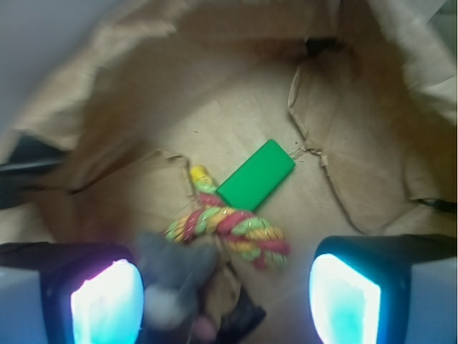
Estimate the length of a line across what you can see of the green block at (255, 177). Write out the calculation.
True size ≈ 2.9 cm
Edges: (243, 164), (270, 192)
Size in the image = √((270 − 243)² + (192 − 164)²) = 39 px
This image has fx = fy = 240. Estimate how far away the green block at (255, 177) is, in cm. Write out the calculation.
Depth = focal length × true size ÷ size in the image = 240 × 2.9 ÷ 39 = 17.8 cm
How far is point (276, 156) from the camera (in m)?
0.181
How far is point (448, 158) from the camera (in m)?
0.133
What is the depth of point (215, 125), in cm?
20.1
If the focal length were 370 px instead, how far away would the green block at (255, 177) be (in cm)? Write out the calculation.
Depth = focal length × true size ÷ size in the image = 370 × 2.9 ÷ 39 = 27.5 cm
